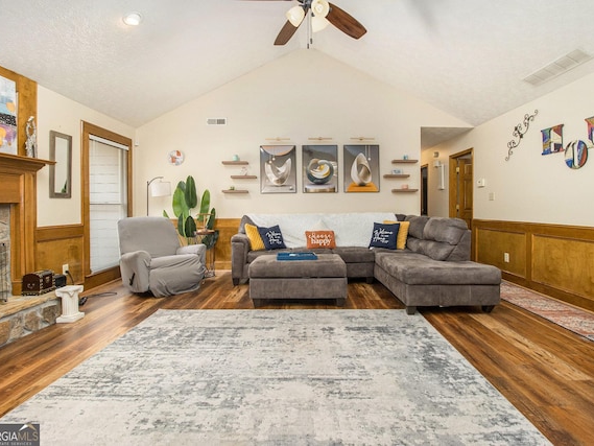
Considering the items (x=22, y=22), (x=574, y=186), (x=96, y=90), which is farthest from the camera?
(x=96, y=90)

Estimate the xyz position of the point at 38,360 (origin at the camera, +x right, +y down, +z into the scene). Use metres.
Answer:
(-1.68, 0.90, 2.15)

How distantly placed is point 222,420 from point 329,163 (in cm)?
423

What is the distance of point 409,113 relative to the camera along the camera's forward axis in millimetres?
5125

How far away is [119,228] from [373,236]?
10.6 feet

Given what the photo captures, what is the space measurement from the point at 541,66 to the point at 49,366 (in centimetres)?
481

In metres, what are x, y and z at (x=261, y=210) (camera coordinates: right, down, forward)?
(-0.57, -0.20, 5.25)

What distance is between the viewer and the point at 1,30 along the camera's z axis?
2.66 meters

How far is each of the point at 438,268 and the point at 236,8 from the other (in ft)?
11.4

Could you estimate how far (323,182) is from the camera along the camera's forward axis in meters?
5.18

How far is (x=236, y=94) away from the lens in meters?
5.23

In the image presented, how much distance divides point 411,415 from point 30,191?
3785 millimetres

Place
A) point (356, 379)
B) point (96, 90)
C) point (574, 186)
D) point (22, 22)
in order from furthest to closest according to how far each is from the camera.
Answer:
1. point (96, 90)
2. point (574, 186)
3. point (22, 22)
4. point (356, 379)

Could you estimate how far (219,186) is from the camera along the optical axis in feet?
17.3

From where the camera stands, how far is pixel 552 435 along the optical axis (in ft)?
4.42

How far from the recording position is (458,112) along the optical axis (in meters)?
4.84

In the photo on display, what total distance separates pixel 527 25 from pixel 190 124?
450cm

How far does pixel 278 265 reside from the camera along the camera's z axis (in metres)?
3.22

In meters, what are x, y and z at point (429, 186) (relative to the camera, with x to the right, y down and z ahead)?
(2.83, -0.78, 6.79)

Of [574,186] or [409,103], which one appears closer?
[574,186]

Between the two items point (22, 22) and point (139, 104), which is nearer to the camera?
point (22, 22)

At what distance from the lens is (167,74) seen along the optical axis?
14.1 feet

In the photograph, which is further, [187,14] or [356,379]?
[187,14]
